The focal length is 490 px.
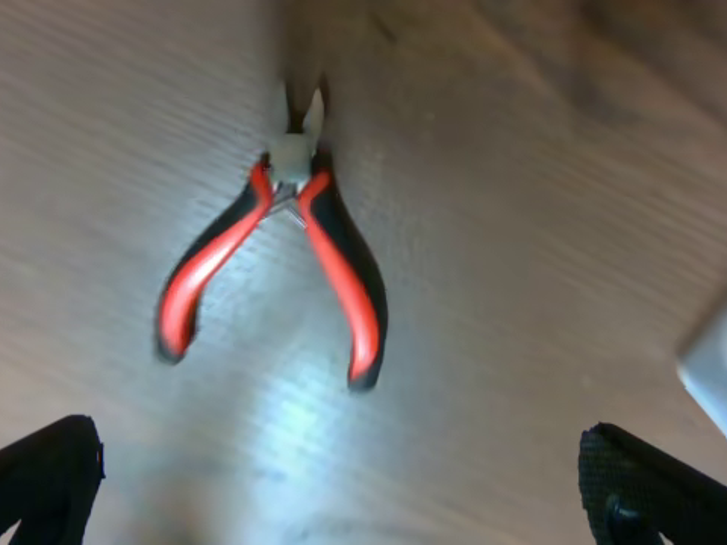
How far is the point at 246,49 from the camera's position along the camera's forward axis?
14.7 centimetres

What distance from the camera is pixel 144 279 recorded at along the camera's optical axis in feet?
0.58

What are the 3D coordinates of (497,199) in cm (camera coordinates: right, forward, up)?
(4.4, 16.6, 2.4)

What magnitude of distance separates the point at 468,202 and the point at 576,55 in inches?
2.09

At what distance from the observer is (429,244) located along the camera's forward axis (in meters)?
0.17

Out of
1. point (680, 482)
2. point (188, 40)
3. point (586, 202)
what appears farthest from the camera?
point (586, 202)

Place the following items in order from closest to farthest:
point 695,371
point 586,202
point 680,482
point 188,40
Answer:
point 680,482, point 188,40, point 586,202, point 695,371

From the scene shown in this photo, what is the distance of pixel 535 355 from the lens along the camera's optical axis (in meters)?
0.19

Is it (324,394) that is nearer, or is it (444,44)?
(444,44)

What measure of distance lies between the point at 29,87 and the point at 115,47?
32 mm

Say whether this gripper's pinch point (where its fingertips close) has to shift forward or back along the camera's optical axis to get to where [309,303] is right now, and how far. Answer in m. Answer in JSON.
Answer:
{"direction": "forward", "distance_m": 0.085}

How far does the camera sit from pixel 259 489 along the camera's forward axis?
8.53 inches

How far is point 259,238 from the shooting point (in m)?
0.17

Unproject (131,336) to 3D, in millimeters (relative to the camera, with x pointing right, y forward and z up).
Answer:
(-90, 185, -25)

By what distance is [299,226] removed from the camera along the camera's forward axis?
0.552 ft

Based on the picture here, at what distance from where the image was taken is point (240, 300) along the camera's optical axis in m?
0.18

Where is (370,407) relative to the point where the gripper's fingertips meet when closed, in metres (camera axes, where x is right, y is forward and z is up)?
(0.008, 0.104, -0.021)

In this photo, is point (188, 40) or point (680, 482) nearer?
point (680, 482)

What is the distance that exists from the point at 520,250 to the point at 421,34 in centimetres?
7.8

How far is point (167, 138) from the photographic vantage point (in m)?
0.16

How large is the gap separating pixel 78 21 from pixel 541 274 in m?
0.17

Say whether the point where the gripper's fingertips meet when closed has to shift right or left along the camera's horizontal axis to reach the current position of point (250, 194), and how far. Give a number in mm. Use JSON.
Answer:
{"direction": "left", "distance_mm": 32}

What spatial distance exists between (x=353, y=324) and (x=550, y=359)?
0.08 meters

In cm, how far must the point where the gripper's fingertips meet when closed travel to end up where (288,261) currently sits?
9.0

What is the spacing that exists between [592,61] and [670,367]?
0.12 metres

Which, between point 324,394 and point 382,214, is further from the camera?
point 324,394

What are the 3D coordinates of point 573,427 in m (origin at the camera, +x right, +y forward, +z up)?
(0.085, 0.204, -0.063)
